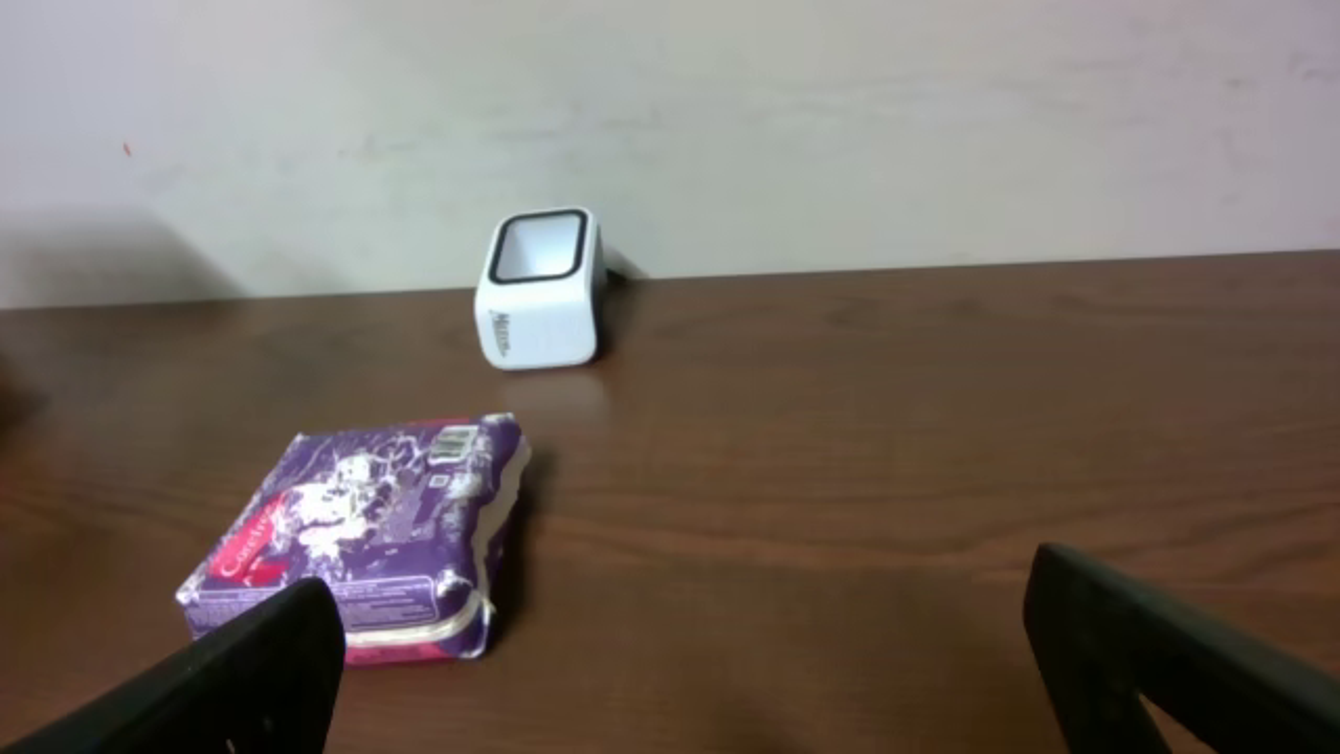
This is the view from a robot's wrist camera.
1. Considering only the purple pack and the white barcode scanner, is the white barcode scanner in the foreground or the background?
The background.
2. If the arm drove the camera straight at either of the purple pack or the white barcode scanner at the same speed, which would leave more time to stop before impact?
The white barcode scanner.
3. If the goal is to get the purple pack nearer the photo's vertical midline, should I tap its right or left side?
Left.
